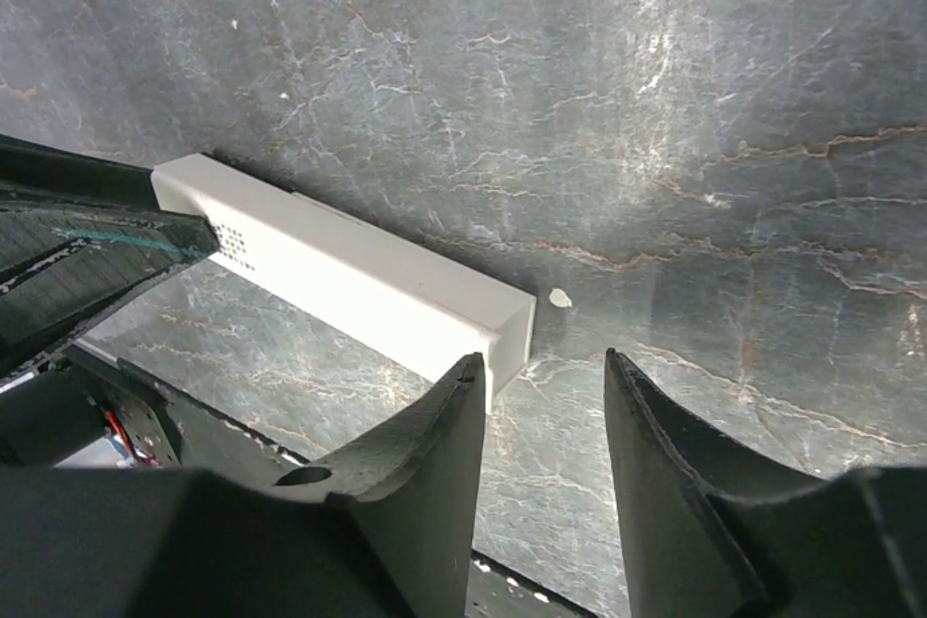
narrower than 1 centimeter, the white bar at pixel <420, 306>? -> no
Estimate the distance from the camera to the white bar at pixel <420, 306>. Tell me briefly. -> Roughly 16.4 centimeters.
